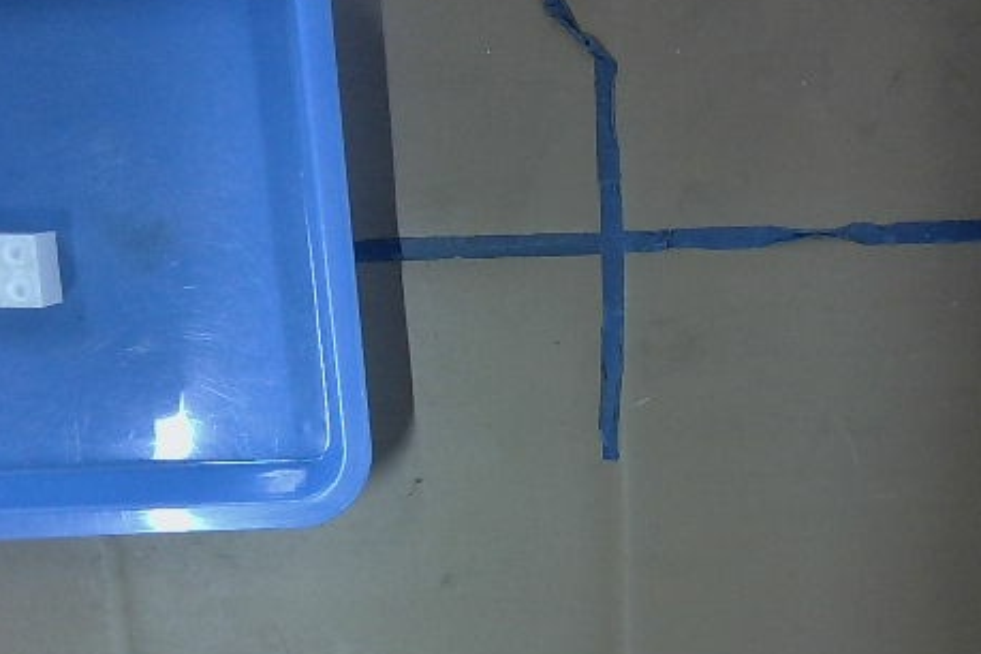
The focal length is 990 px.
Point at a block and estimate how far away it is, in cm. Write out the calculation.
Position in the image: (11, 268)
Edge pixels: (11, 234), (11, 306)
Size in the image = 306 - 234 = 72 px
True size ≈ 3.1 cm
Distance from the camera = focal length * true size / size in the image = 990 * 3.1 / 72 = 42.6 cm
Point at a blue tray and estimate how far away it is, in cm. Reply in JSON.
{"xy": [105, 71], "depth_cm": 42.8}
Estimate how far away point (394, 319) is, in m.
0.453
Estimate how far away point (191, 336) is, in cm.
45.6
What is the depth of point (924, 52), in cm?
42.2
